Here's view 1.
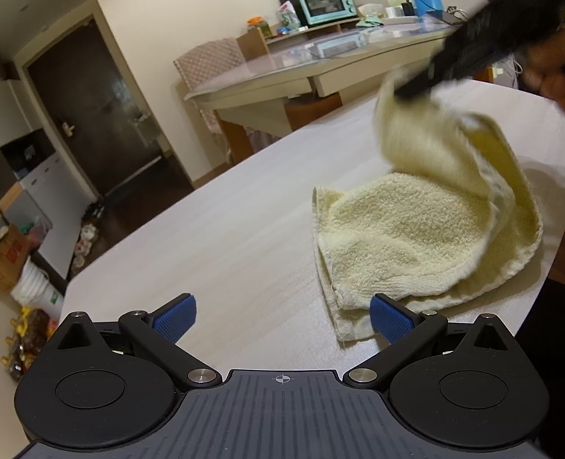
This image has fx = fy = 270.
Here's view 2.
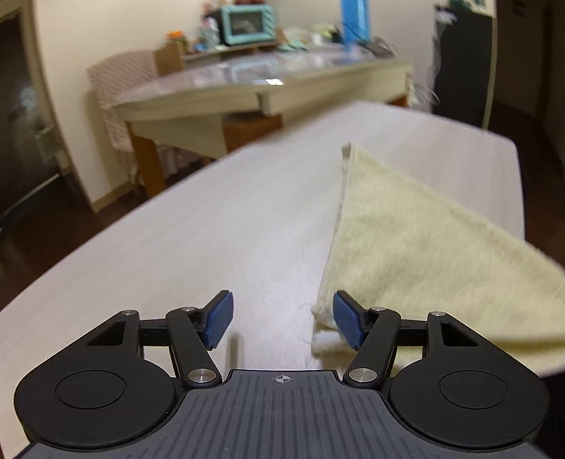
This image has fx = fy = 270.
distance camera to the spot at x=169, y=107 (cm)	44
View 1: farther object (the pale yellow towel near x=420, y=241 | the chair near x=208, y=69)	chair
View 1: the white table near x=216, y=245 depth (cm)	27
